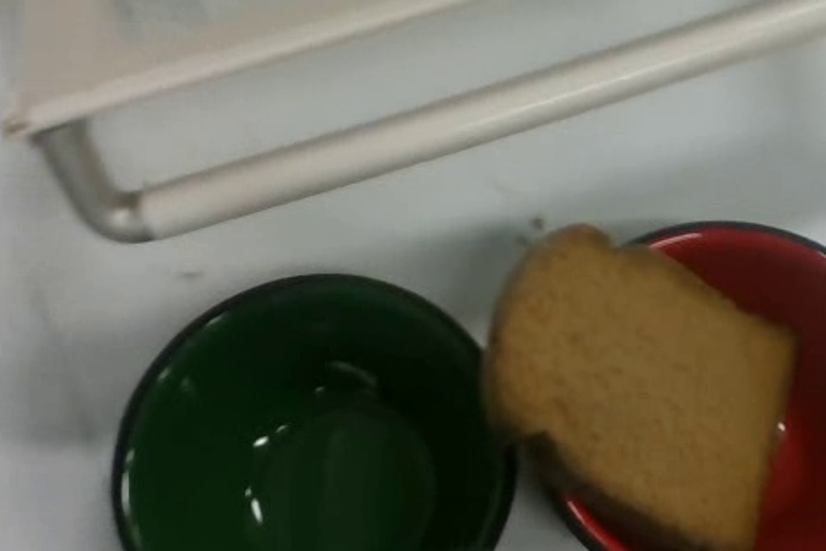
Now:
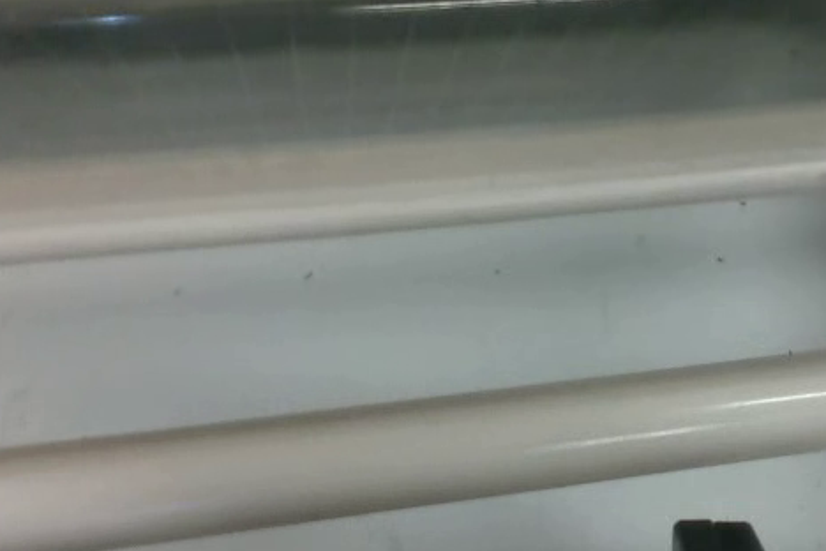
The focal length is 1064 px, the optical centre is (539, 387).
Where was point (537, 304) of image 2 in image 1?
[554, 14]
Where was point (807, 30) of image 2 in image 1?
out of view
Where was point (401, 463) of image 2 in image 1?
[501, 115]
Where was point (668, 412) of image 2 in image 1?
[625, 69]
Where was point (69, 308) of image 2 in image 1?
[267, 66]
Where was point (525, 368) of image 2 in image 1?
[552, 59]
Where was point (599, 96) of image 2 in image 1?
out of view
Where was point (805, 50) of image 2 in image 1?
out of view
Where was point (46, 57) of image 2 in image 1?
out of view
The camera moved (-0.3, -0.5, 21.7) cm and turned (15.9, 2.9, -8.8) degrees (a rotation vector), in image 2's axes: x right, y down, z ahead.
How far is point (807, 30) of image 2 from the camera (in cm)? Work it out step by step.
In image 1: out of view, so can't triangulate
Depth ~ 43.7 cm
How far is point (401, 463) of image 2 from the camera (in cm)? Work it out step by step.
In image 1: (501, 115)
Lens distortion: small
Without the rotation = (501, 115) rotated by (-15.9, -2.9, 8.8) degrees = (467, 408)
Disparity in x = 467 - 401 = 66 px
Pixels from centre = 467 - 539 = -72 px
Depth = (focal length * move right - pixels from centre * move ahead) / disparity = (1064 * (-0.3) - (-72) * 21.7) / 66 = (-319.2 - (-1562.4)) / 66 = 1243.2 / 66 = 18.8 cm
